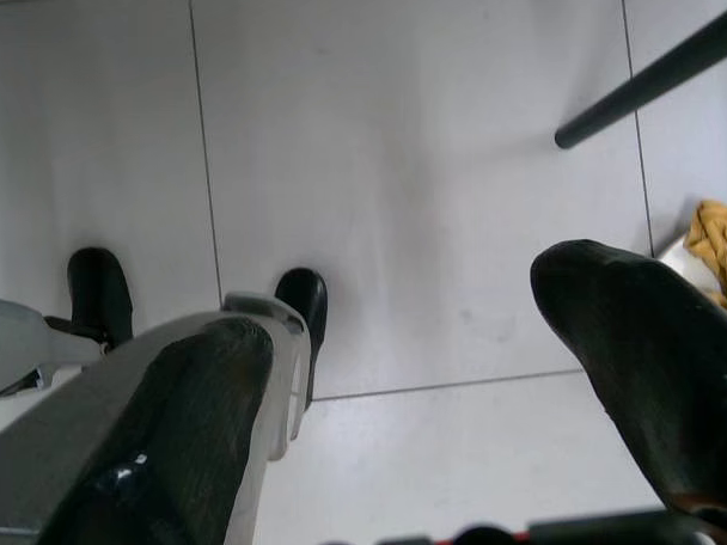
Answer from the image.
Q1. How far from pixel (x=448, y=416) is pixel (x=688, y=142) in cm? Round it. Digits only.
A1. 48

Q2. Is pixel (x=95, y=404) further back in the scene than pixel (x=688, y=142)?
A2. no

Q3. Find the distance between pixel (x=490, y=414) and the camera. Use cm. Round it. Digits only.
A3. 64

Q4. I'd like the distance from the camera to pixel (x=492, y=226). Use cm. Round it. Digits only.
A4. 62

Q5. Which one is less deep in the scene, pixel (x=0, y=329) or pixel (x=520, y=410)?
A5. pixel (x=0, y=329)

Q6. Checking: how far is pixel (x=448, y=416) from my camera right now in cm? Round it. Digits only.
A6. 65

